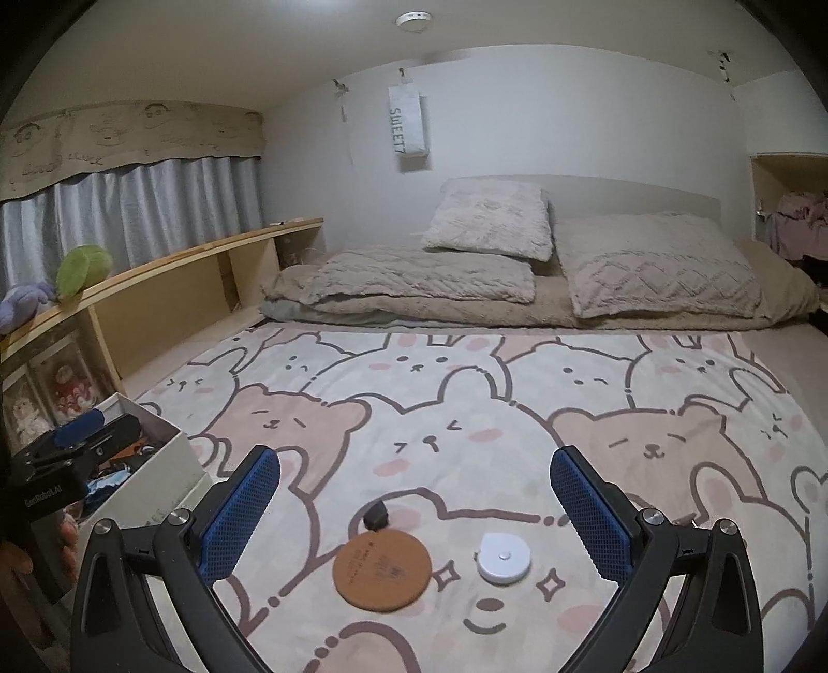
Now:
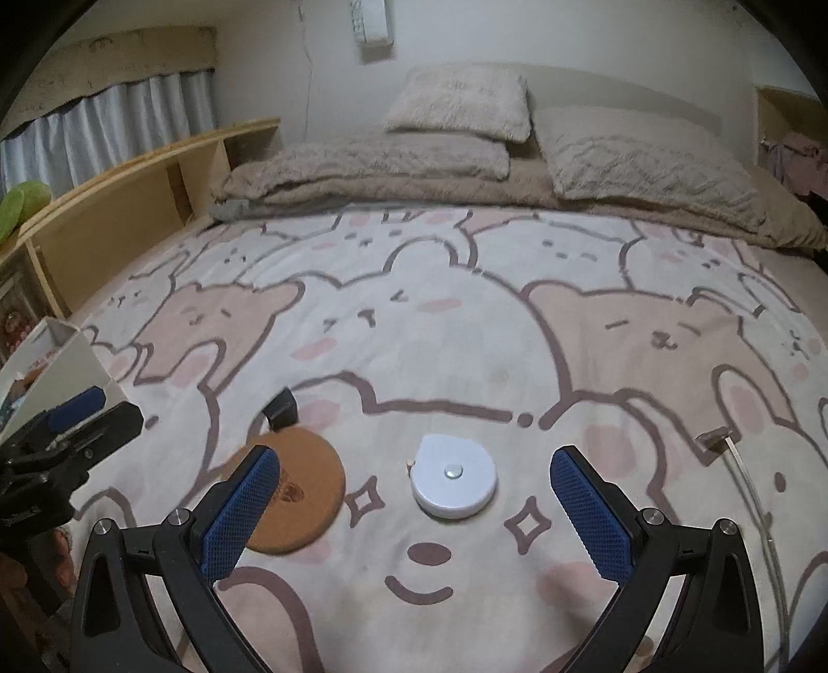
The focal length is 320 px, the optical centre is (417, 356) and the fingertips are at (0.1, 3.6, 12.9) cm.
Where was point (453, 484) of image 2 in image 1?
[505, 563]
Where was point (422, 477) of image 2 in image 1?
[484, 559]
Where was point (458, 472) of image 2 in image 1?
[508, 555]
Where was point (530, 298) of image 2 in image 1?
[554, 426]
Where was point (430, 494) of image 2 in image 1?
[491, 569]
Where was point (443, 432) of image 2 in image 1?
[496, 531]
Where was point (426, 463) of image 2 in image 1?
[487, 550]
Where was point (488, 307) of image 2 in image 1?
[522, 436]
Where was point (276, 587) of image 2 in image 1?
[387, 633]
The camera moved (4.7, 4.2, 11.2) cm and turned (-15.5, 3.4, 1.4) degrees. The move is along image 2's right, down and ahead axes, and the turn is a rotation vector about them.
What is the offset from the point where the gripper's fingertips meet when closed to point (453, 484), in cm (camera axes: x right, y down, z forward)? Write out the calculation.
In image 1: (505, 563)
Lens distortion: too large to triangulate
Depth ≈ 17.1 cm
Right of the camera ≈ 2.1 cm
Down from the camera ≈ 7.3 cm
Offset = (right, down, depth) − fingertips = (2.1, 7.3, 17.1) − (0.1, 3.6, 12.9) = (2.0, 3.7, 4.2) cm
If I closed now, would that point be between the fingertips? no
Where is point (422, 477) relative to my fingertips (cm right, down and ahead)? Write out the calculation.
In image 1: (484, 559)
Lens distortion: too large to triangulate
Depth ≈ 17.7 cm
Right of the camera ≈ 0.3 cm
Down from the camera ≈ 7.0 cm
Offset = (right, down, depth) − fingertips = (0.3, 7.0, 17.7) − (0.1, 3.6, 12.9) = (0.2, 3.4, 4.8) cm
If I closed now, would that point be between the fingertips? no
